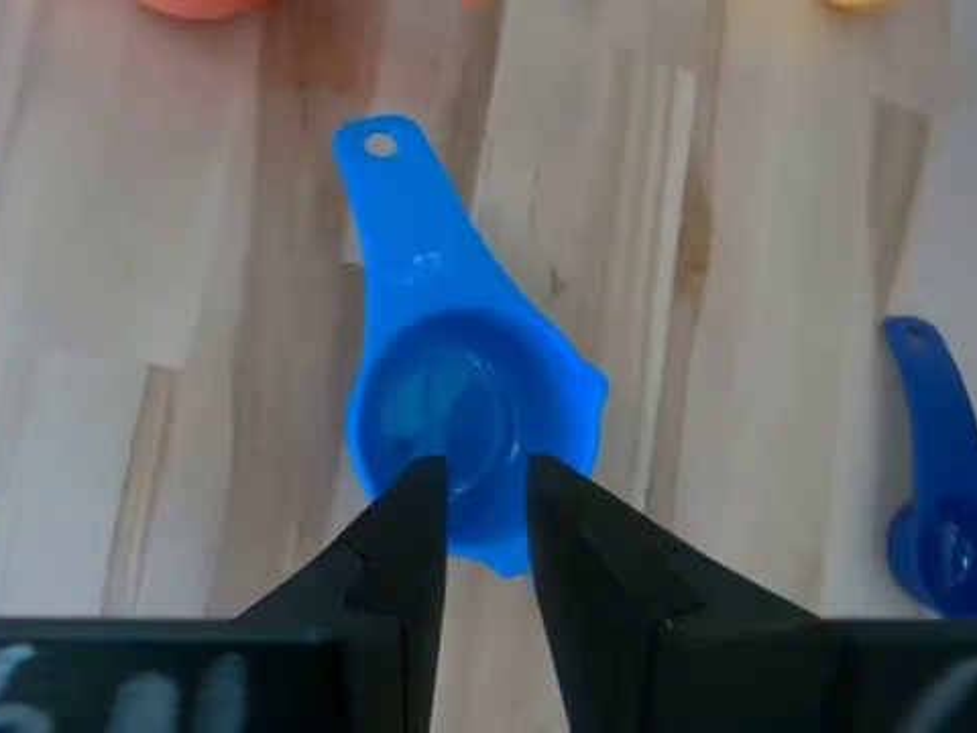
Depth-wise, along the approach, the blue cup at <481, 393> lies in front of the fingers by 0.114 m.
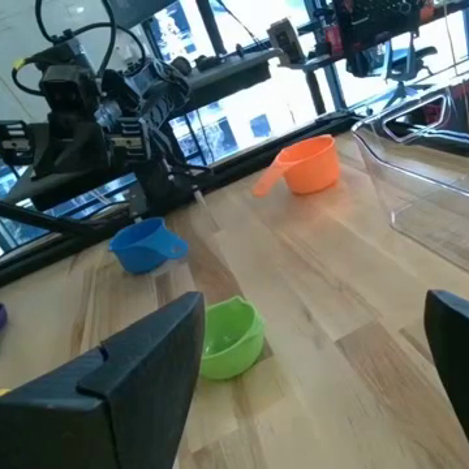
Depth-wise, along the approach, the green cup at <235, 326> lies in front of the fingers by 0.214 m.
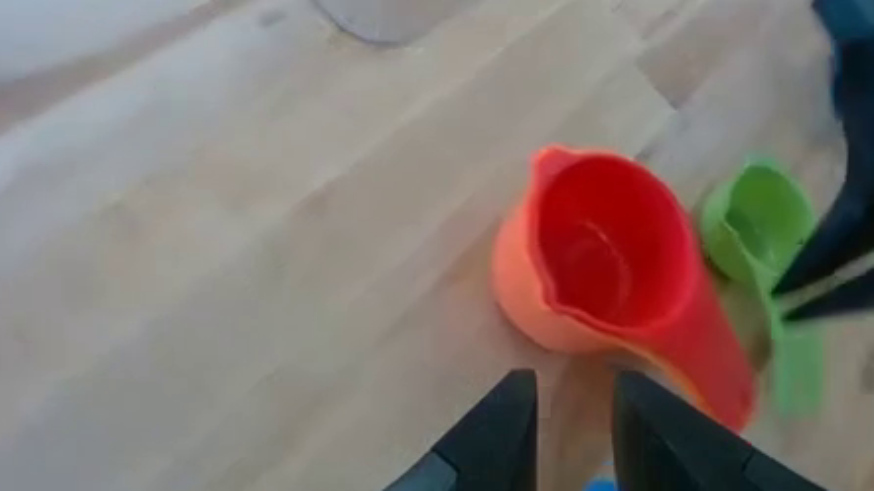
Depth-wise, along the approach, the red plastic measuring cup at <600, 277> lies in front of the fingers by 0.201 m.
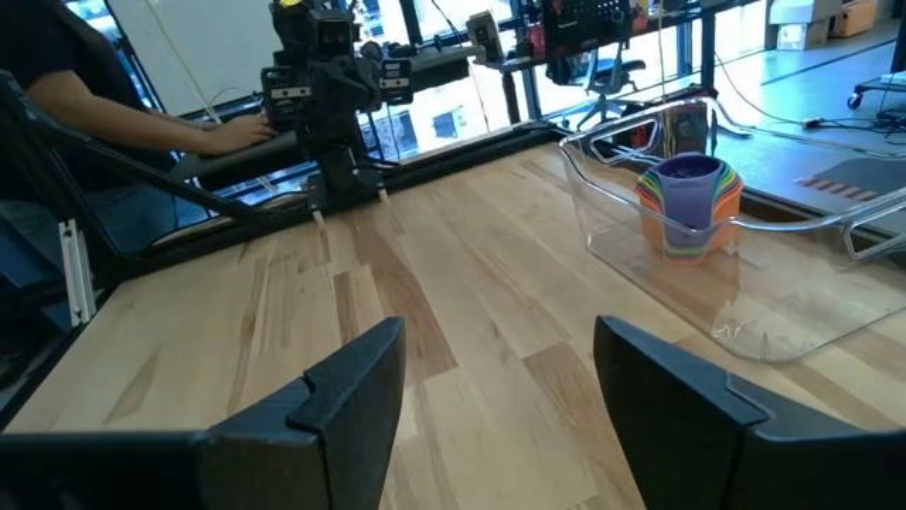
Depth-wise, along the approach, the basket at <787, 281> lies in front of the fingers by 0.233 m.
